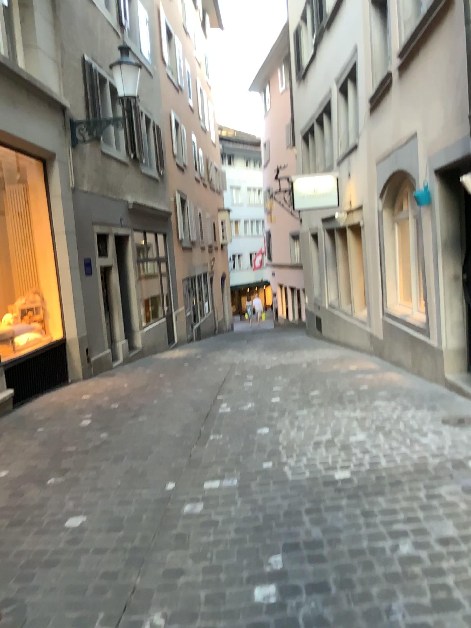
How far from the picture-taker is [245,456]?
3.93 metres

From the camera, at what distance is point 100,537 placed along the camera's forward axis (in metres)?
2.79

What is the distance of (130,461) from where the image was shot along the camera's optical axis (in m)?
4.02

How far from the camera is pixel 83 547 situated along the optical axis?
269cm

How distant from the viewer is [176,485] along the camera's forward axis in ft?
11.4

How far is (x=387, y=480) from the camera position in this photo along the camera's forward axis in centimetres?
318

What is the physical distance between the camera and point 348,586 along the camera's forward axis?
2.17 metres

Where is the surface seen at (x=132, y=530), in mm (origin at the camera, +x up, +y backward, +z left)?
(-1230, -2859, 563)

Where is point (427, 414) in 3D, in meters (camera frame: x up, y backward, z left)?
(-0.92, -4.45, -1.65)

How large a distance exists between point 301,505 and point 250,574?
71 centimetres

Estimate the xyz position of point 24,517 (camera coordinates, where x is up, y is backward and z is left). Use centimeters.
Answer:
(-125, -306, 124)

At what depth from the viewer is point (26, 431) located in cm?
499

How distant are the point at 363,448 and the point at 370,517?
1.06 m

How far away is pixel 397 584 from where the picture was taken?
2156 mm

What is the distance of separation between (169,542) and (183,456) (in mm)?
1373
